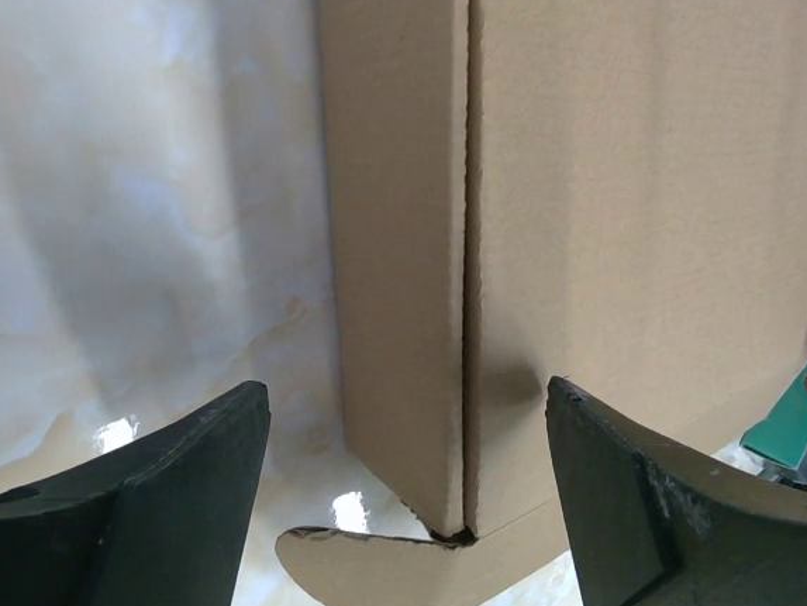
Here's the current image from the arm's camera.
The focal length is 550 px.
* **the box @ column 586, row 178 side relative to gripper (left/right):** Right.
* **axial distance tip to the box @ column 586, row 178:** 0.040 meters.
